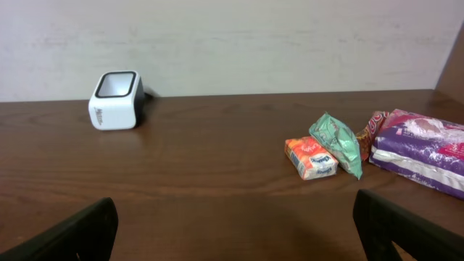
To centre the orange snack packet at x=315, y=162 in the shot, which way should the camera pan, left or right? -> Right.
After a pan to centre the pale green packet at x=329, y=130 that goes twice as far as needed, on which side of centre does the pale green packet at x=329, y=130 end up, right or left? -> Left.
